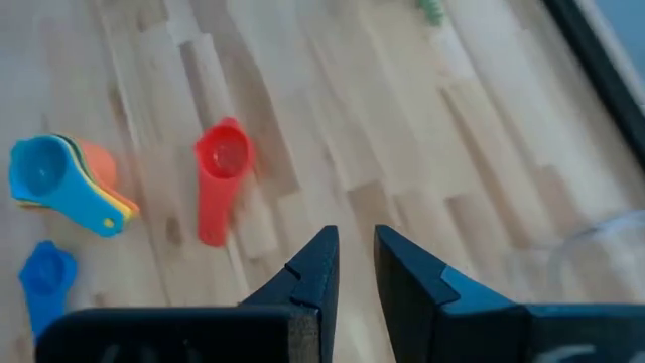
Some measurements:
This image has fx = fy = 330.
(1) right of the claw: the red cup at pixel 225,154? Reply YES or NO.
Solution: NO
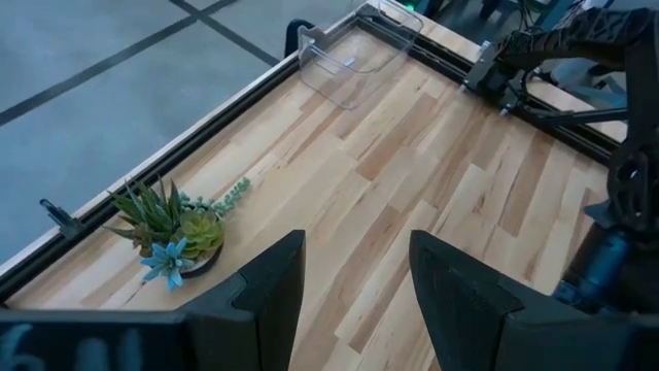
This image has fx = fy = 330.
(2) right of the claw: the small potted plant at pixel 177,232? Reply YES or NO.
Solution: NO
